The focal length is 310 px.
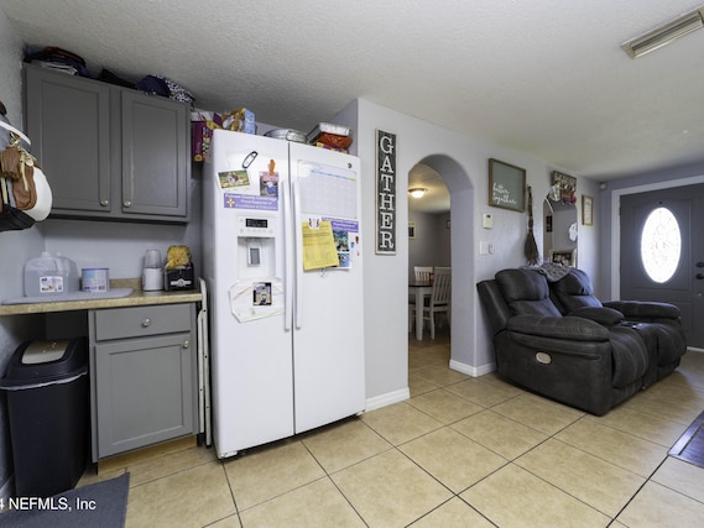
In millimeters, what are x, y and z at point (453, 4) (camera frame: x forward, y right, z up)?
(1391, 463, 1185)

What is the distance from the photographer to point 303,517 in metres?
1.29

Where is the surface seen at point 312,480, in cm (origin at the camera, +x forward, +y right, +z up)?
(152, -20, -107)

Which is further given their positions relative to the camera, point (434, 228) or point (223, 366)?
point (434, 228)

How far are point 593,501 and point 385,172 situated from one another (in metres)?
2.16

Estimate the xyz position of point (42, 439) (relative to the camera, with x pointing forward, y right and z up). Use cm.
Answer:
(138, -138, -78)

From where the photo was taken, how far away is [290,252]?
1.76 metres

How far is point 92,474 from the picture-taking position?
1.57m

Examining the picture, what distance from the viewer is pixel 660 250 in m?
3.92

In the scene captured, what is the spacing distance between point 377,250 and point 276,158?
974mm

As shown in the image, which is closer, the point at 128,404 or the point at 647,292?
the point at 128,404

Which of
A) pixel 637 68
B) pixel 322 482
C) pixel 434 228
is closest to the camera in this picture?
pixel 322 482

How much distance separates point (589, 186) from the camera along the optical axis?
430 centimetres

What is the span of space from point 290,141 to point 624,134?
309 centimetres

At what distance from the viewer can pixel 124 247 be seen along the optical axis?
2074 mm

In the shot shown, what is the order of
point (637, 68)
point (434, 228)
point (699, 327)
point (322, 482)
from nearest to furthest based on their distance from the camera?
point (322, 482) → point (637, 68) → point (699, 327) → point (434, 228)

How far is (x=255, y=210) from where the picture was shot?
169 centimetres

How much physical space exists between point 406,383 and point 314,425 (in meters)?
0.88

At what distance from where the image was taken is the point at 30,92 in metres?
1.58

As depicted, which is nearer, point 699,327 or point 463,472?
point 463,472

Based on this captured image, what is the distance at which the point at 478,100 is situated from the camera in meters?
2.24

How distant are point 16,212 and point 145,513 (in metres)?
1.31

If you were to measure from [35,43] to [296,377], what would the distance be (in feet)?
7.56
